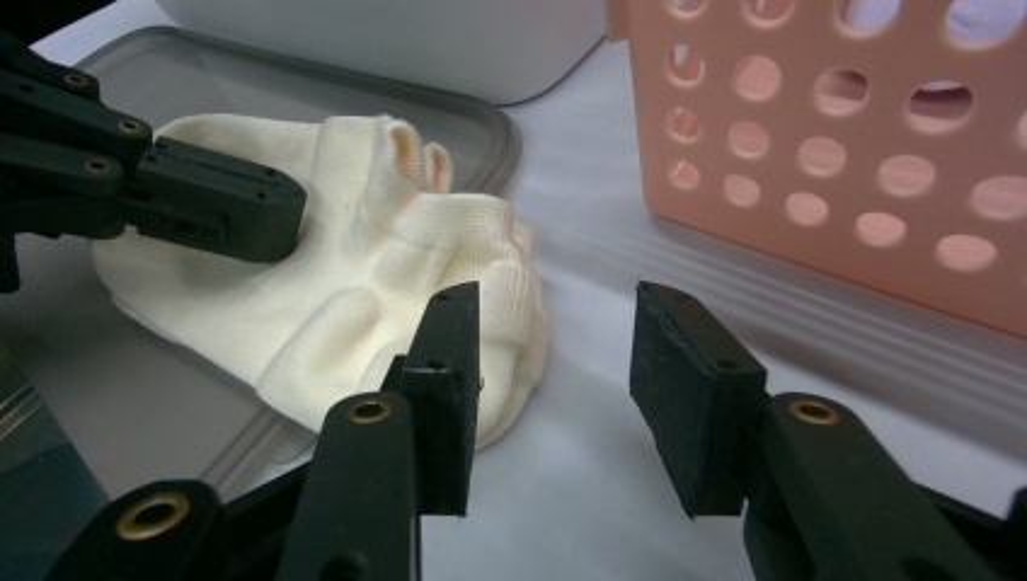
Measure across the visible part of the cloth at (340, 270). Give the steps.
True size ≈ 6.9 cm
Endpoints: (262, 394), (421, 145)
Size in pixels = √((421 - 262)² + (394 - 145)²) = 295 px
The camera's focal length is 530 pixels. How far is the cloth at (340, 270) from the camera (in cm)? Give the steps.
Depth = focal length × true size / size in pixels = 530 × 6.9 / 295 = 12.4 cm
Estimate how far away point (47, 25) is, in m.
0.81
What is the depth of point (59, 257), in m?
0.21
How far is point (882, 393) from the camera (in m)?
0.11
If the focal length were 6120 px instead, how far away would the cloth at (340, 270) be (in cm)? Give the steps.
Depth = focal length × true size / size in pixels = 6120 × 6.9 / 295 = 143.1 cm
